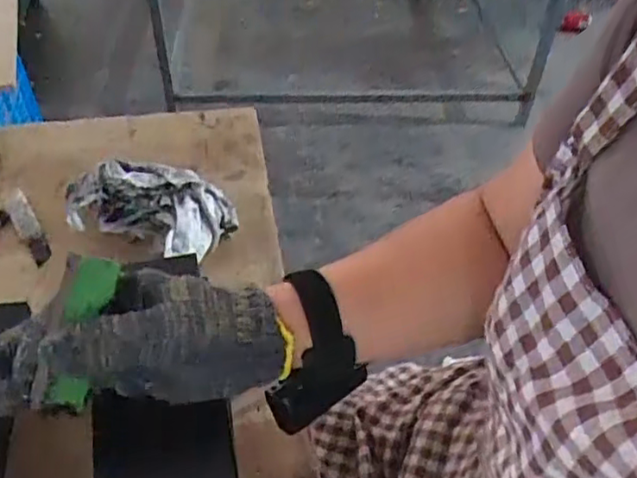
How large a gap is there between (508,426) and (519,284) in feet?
0.25

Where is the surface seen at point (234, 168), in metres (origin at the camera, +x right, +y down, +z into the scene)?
(-0.090, -0.075, 0.671)

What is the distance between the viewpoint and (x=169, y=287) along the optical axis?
0.36m

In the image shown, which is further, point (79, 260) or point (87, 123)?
point (87, 123)

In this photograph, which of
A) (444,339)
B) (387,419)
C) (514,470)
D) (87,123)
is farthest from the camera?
(87,123)

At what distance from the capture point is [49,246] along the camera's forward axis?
0.60 meters

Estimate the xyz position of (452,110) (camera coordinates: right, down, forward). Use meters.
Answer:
(0.388, -0.373, 1.814)

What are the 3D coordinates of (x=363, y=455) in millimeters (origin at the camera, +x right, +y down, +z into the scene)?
(37, 177, 511)

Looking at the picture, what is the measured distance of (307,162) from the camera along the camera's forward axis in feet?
5.54

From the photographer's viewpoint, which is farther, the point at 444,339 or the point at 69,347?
the point at 444,339

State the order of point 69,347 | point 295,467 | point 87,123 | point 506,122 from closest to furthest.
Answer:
point 69,347 < point 295,467 < point 87,123 < point 506,122

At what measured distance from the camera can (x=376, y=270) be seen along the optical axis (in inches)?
16.36

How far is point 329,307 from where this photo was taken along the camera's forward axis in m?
0.40

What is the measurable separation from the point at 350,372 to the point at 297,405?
4.3 centimetres

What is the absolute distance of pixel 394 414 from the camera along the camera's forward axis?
537mm

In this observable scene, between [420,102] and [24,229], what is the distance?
4.525ft

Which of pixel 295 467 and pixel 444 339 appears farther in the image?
pixel 295 467

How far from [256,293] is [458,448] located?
0.20 m

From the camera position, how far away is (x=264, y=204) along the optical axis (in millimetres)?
640

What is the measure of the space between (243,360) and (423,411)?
20.5cm

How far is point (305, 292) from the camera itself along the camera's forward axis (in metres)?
0.40

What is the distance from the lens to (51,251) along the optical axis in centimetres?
60.2

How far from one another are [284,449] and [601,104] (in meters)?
0.34
